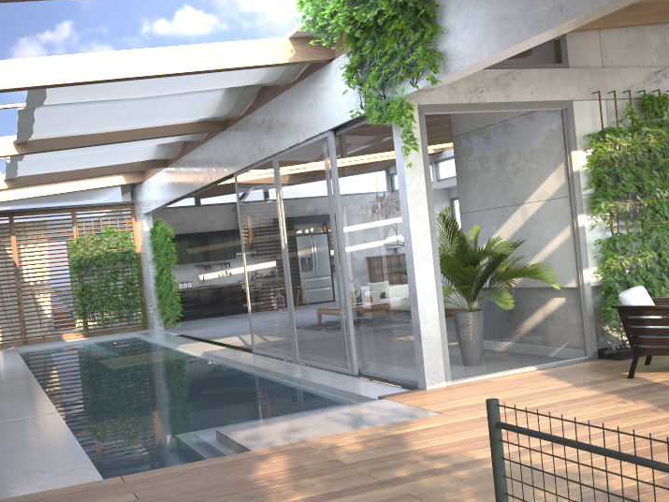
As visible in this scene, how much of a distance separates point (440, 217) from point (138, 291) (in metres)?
13.6

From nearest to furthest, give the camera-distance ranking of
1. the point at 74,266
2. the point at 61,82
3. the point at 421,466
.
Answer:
the point at 421,466 → the point at 61,82 → the point at 74,266

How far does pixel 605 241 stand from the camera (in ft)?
27.9

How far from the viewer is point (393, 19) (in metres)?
7.39

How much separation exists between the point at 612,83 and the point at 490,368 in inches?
128

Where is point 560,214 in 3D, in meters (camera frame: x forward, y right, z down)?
(8.48, 2.29, -0.36)

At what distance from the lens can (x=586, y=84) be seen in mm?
8611

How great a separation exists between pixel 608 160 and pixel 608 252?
3.04ft

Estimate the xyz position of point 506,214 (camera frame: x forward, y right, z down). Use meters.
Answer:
(8.23, 1.69, -0.36)

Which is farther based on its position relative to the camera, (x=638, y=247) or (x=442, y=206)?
(x=638, y=247)

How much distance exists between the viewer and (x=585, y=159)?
861 cm

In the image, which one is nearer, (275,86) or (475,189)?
(475,189)

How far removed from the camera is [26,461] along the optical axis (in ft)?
20.9

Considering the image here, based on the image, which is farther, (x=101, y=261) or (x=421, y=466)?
(x=101, y=261)

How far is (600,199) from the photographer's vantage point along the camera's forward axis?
8.39m

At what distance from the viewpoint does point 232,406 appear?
839cm

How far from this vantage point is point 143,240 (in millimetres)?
19514

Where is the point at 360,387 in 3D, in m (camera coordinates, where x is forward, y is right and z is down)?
(8.41, 0.27, 1.38)

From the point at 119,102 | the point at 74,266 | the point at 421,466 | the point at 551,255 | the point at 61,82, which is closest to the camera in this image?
the point at 421,466

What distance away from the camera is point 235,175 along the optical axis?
41.0 feet

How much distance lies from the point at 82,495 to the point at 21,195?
13.9 m

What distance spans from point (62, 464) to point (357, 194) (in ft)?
13.8

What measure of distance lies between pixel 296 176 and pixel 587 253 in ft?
11.9
